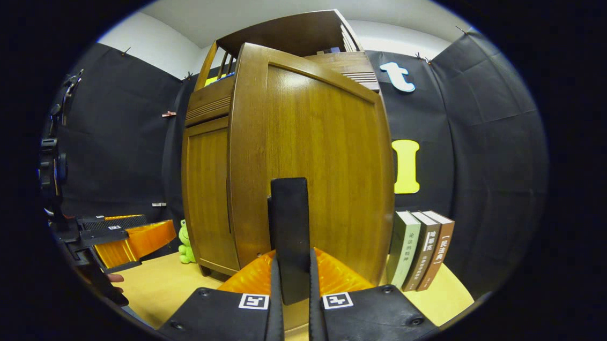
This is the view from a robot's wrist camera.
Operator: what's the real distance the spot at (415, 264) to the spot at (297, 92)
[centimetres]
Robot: They're about 52.5 cm apart.
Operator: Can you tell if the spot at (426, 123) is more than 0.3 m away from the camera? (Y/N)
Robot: Y
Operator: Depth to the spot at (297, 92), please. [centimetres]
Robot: Depth: 18.7 cm.
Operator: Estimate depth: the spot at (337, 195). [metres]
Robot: Roughly 0.211 m.
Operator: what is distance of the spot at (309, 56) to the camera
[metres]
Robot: The depth is 0.342 m.
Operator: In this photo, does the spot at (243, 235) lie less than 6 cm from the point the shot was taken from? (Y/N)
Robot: N
